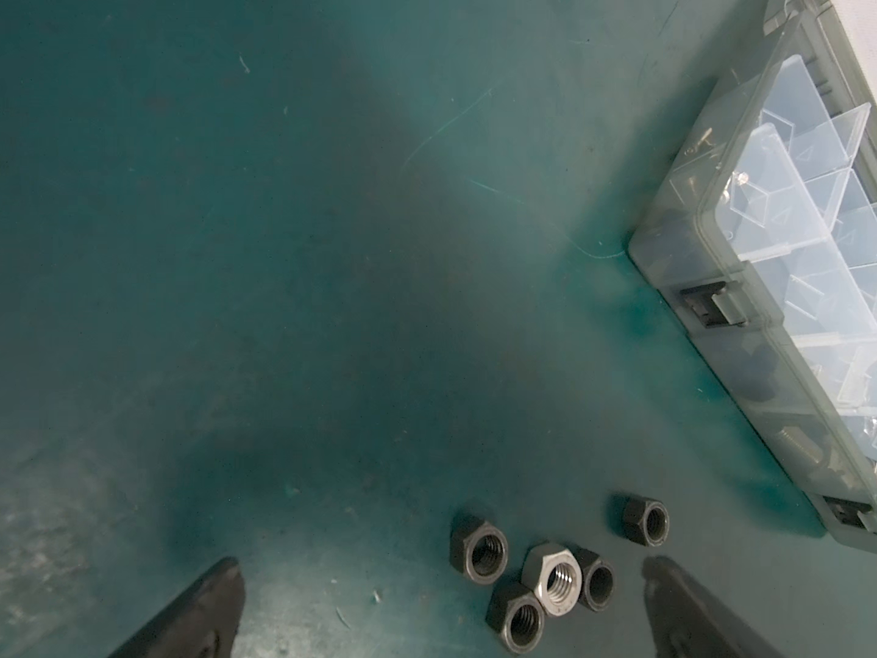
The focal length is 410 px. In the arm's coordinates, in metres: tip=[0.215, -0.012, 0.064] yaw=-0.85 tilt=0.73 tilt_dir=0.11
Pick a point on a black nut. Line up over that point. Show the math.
Black nut: at (478, 547)
Spot straight below the gripper: (360, 524)
Error right in the picture ≈ 0.049 m
Error up in the picture ≈ -0.014 m
Picture right, in the arm's axes = (cos(yaw), sin(yaw)) = (cos(-0.85), sin(-0.85)) = (0.660, -0.751)
Picture up, in the arm's axes = (-sin(yaw), cos(yaw)) = (0.751, 0.660)
Move = error right · picture right + error up · picture up = 0.049 · (0.660, -0.751) + (-0.014) · (0.751, 0.660) = (0.022, -0.046) m
Goal = tip + move = (0.215, -0.012) + (0.022, -0.046) = (0.237, -0.058) m
Length of the move = √(0.022² + (-0.046)²) = 0.051 m
Lined up already (within 0.02 m)? 0.051 ≥ 0.02, so no
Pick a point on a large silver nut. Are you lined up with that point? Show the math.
Large silver nut: at (552, 575)
Spot straight below the gripper: (360, 524)
Error right in the picture ≈ 0.088 m
Error up in the picture ≈ -0.030 m
Picture right, in the arm's axes = (cos(yaw), sin(yaw)) = (cos(-0.85), sin(-0.85)) = (0.660, -0.751)
Picture up, in the arm's axes = (-sin(yaw), cos(yaw)) = (0.751, 0.660)
Move = error right · picture right + error up · picture up = 0.088 · (0.660, -0.751) + (-0.030) · (0.751, 0.660) = (0.036, -0.086) m
Goal = tip + move = (0.215, -0.012) + (0.036, -0.086) = (0.251, -0.098) m
Length of the move = √(0.036² + (-0.086)²) = 0.093 m
Lined up (within 0.02 m)? 0.093 ≥ 0.02, so no
